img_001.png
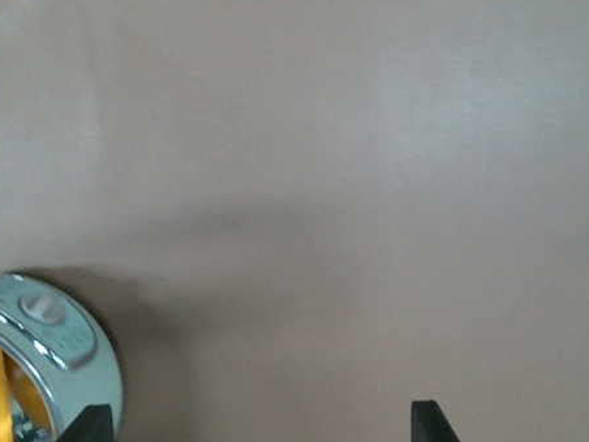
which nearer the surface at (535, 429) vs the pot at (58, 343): The pot at (58, 343)
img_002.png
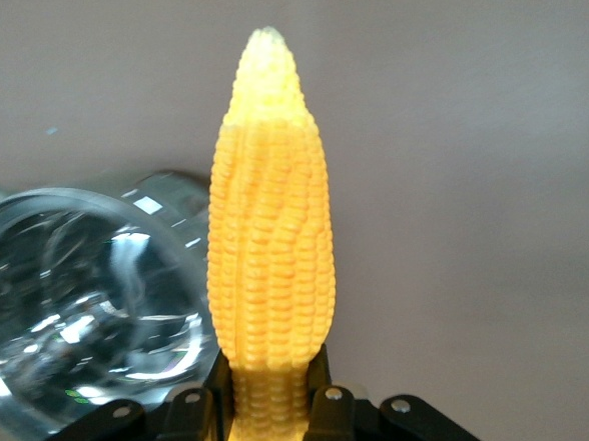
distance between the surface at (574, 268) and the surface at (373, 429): 357 mm
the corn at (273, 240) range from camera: 131 mm
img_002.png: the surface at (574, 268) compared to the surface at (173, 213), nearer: The surface at (173, 213)
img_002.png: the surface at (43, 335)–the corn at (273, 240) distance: 333 mm
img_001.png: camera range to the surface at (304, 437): 543 mm
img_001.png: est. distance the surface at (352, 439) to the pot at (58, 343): 314 mm
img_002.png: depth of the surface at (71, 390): 354 mm
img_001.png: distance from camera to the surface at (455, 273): 508 mm
